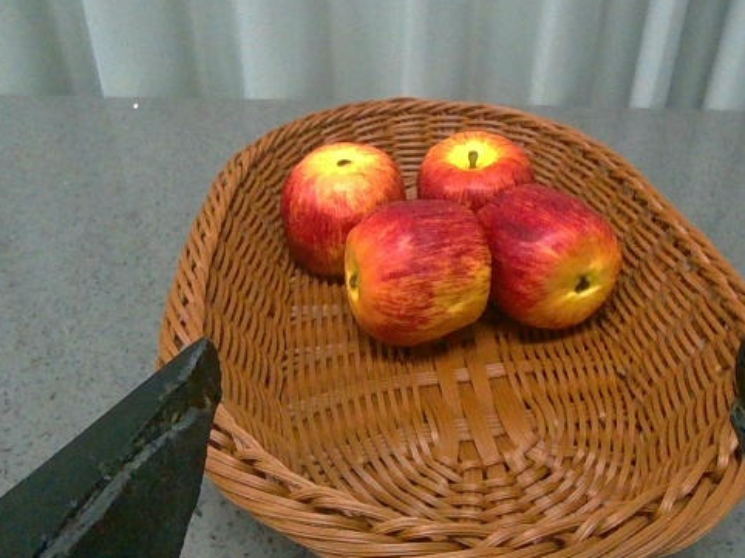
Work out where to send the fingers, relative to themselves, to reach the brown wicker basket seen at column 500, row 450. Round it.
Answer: Right by 3 cm; down by 14 cm; forward by 9 cm
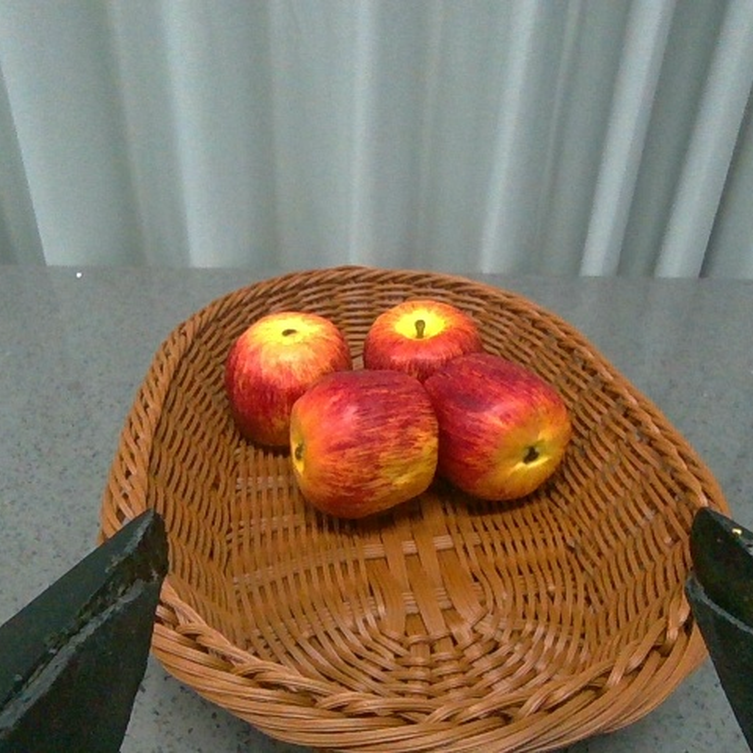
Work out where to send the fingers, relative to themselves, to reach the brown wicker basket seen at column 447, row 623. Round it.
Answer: Right by 3 cm; down by 14 cm; forward by 9 cm
